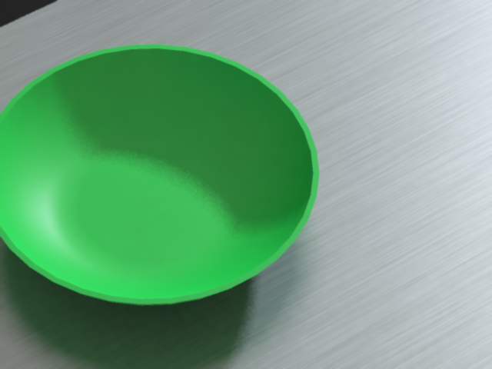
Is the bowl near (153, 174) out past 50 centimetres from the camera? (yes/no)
yes
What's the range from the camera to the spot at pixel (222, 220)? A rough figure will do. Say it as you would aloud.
one hundred seven centimetres
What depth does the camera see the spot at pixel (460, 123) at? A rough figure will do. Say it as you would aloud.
one hundred twelve centimetres
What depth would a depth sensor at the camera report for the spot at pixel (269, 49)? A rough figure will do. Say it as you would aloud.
one hundred fifteen centimetres
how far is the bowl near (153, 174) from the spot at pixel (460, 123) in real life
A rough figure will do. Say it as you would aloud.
sixteen centimetres
